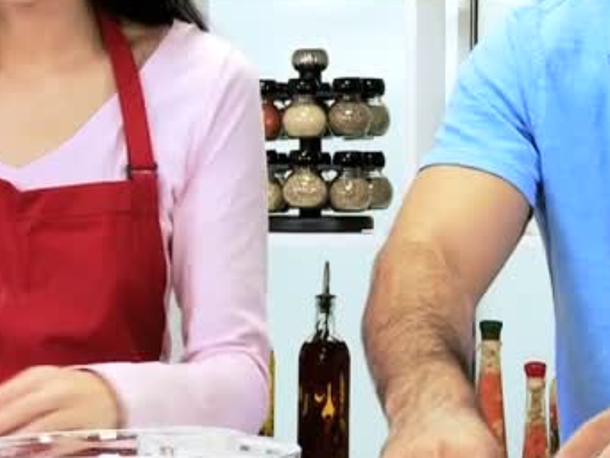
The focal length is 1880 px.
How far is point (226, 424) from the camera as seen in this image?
185 centimetres

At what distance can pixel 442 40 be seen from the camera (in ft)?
11.0

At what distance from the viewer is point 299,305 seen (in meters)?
3.56

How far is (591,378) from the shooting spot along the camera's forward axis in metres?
1.86

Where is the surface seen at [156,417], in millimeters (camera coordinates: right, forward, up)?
(-136, 1739, -173)

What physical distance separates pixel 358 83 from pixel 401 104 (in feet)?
0.93

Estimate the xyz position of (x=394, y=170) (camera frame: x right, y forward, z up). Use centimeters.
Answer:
(16, 346, 11)

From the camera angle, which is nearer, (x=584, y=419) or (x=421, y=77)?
(x=584, y=419)

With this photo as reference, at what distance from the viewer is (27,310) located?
6.11 ft

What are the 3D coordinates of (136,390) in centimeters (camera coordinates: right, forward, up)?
(-15, 171, -15)

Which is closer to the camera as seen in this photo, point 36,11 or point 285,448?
point 285,448

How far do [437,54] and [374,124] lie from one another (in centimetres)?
23

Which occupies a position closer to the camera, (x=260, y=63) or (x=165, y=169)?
(x=165, y=169)

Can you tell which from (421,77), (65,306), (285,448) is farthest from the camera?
(421,77)

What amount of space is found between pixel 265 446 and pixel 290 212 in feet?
6.13

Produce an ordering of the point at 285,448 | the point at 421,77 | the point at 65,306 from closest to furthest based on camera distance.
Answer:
1. the point at 285,448
2. the point at 65,306
3. the point at 421,77

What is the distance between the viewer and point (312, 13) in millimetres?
3467

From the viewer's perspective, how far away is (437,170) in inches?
73.4

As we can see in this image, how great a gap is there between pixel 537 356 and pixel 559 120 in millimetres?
1626

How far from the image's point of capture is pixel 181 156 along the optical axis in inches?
75.6

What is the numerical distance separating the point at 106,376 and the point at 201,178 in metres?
0.30

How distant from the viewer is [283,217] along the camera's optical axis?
313 cm

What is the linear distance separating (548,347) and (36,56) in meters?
1.68
